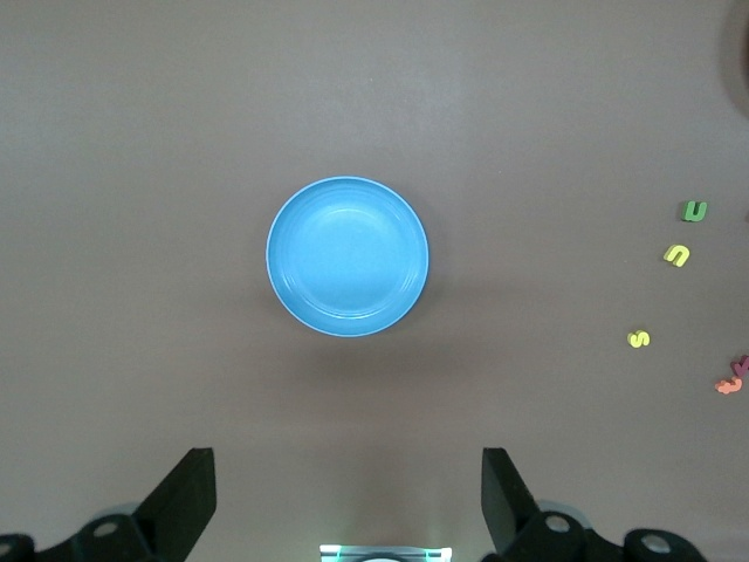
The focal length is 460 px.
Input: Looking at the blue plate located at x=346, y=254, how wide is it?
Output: Somewhere near 19.5 centimetres.
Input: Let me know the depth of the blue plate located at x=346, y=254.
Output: Roughly 56.2 centimetres from the viewpoint.
